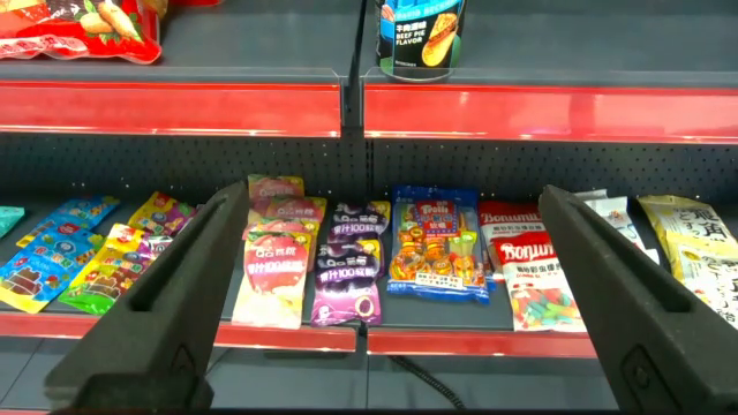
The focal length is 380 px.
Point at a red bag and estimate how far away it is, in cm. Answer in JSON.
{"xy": [67, 29], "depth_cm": 31.0}
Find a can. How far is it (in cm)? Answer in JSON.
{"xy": [419, 23], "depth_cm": 25.7}
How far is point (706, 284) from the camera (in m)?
0.624
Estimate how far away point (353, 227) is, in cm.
70.5
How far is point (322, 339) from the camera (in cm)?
60.0
